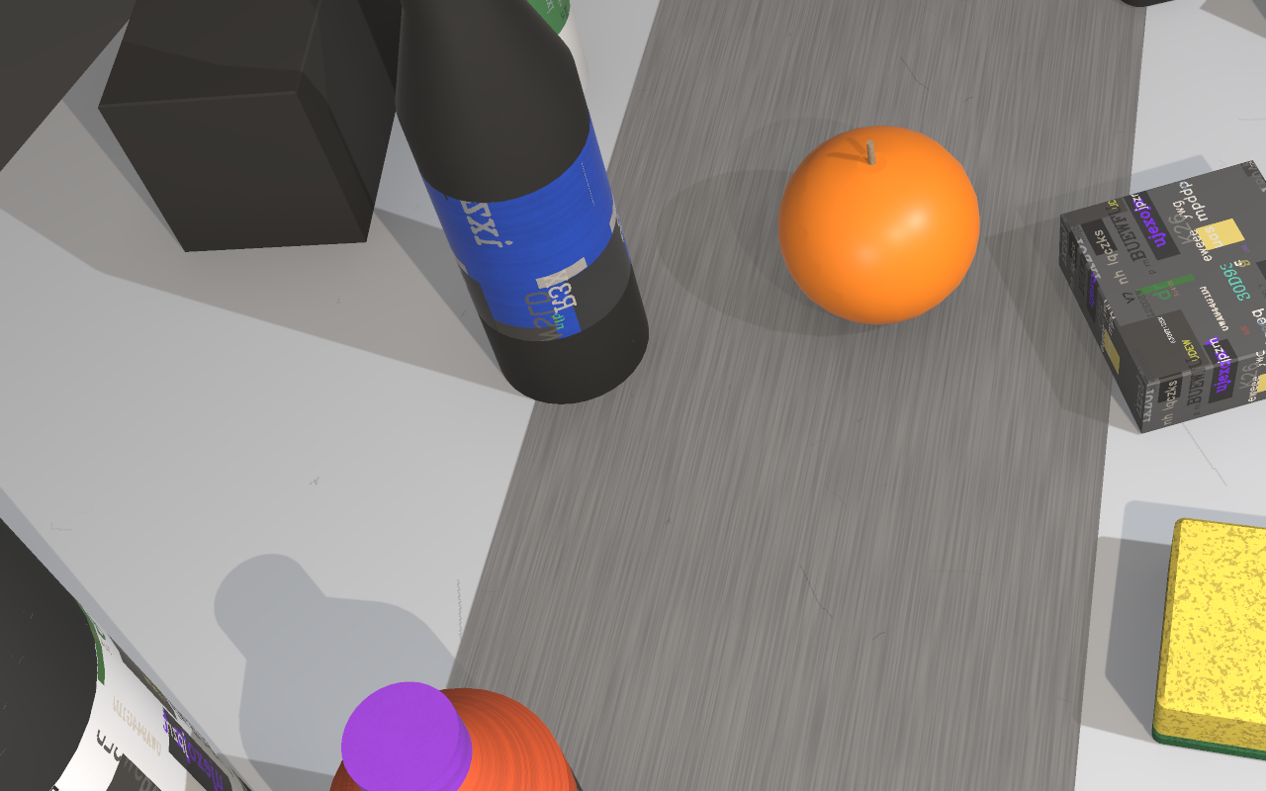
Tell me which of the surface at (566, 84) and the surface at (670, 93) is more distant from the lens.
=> The surface at (670, 93)
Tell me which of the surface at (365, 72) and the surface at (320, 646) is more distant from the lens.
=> The surface at (365, 72)
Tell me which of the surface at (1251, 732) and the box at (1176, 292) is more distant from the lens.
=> The box at (1176, 292)
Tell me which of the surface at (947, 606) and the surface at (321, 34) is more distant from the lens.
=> The surface at (321, 34)
